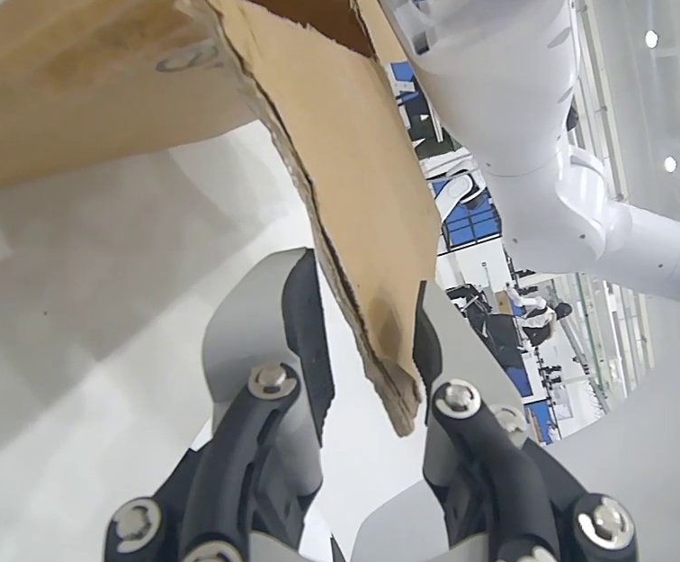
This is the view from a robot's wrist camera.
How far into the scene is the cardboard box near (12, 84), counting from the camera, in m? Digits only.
0.098

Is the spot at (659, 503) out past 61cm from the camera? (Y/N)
N

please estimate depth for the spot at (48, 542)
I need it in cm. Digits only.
17.9

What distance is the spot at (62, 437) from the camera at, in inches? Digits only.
7.8

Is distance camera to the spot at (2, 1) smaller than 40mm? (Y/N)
N

